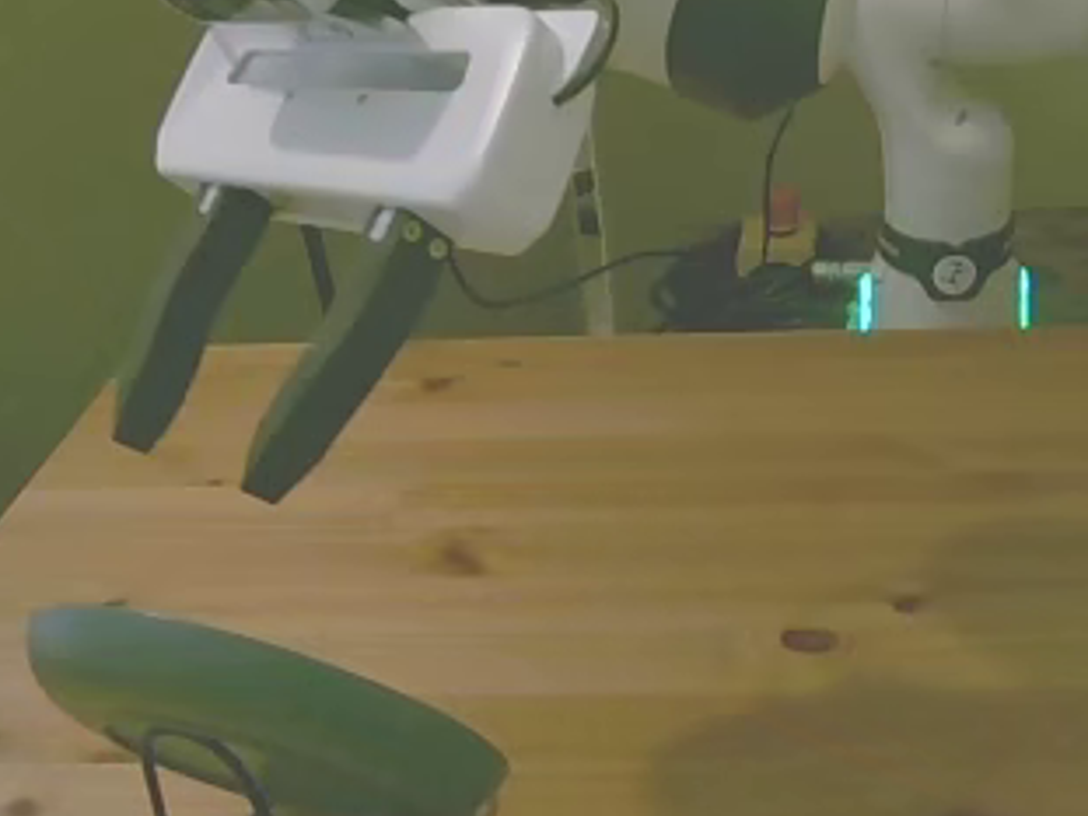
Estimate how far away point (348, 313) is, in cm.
43.3
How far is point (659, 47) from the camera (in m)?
0.559
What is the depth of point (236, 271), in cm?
50.5
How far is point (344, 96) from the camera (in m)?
0.466
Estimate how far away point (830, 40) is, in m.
0.557
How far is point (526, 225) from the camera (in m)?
0.428
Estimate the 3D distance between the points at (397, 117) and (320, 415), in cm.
10.0
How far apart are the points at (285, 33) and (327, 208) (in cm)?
6.8
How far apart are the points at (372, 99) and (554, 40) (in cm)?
7.1
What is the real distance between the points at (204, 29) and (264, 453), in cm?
19.7
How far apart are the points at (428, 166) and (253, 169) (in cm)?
9.7
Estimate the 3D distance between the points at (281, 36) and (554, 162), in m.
0.148
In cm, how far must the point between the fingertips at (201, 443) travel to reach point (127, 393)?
4.2
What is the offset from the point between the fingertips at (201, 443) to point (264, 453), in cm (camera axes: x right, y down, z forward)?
3.4, 0.3, -3.4
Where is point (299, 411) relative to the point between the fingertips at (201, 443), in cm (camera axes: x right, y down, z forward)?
4.4, -1.0, -3.1
